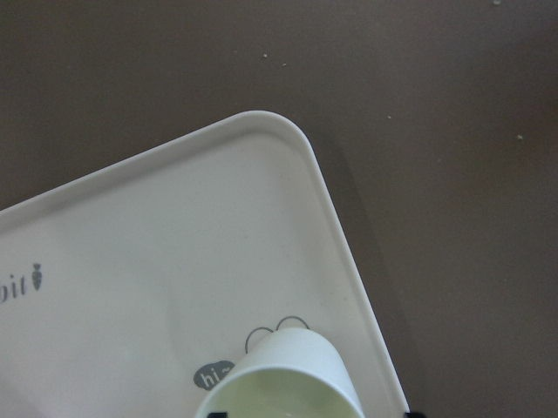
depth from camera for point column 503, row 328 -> That's 229 mm.
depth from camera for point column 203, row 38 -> That's 249 mm.
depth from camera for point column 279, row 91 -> That's 243 mm.
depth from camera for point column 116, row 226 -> That's 255 mm.
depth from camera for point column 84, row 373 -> That's 259 mm.
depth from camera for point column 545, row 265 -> That's 226 mm.
